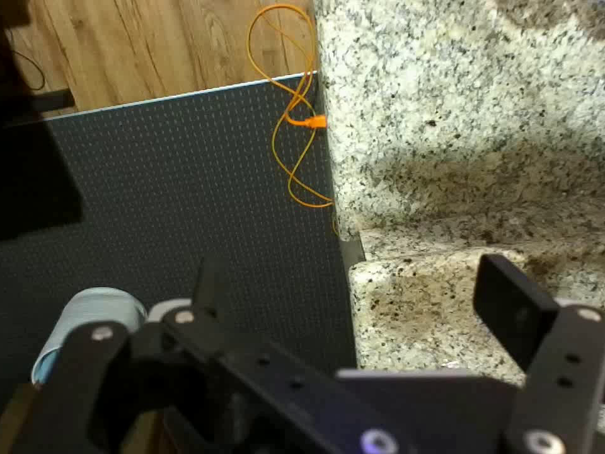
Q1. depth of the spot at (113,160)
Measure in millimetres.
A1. 1512 millimetres

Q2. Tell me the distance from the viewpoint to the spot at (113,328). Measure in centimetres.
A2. 10.6 centimetres

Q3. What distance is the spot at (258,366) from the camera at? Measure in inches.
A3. 3.5 inches

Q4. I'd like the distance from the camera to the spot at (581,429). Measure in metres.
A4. 0.075 metres

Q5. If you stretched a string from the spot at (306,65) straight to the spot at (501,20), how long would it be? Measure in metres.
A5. 0.908 metres

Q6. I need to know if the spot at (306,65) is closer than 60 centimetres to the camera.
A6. No

